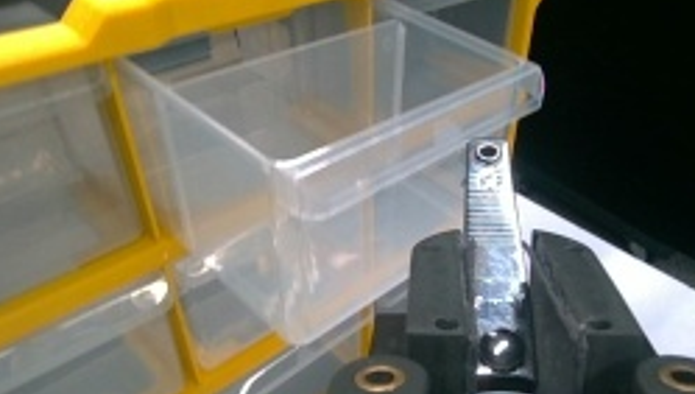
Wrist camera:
Distance of the spot at pixel <654, 238> relative to the spot at pixel <118, 202>?
1) 2.92 m 2) 1.44 m
=> 2
What distance is there between the spot at pixel <166, 163> and the spot at pixel <671, 247>?
1) 1.44 m 2) 0.77 m 3) 2.68 m
=> 1
quick q: the spot at pixel <595, 65> farther from cam than the spot at pixel <166, 163>?
1) Yes 2) No
=> 1
The spot at pixel <590, 74> — depth?
1) 1.36 m 2) 2.97 m
=> 1
How far off is the spot at pixel <54, 331> from whoever took this picture?
1) 0.25 m 2) 0.42 m
=> 1
I want to know how far the spot at pixel <654, 238> is from the camera.
1) 2.79 m 2) 1.41 m
=> 2
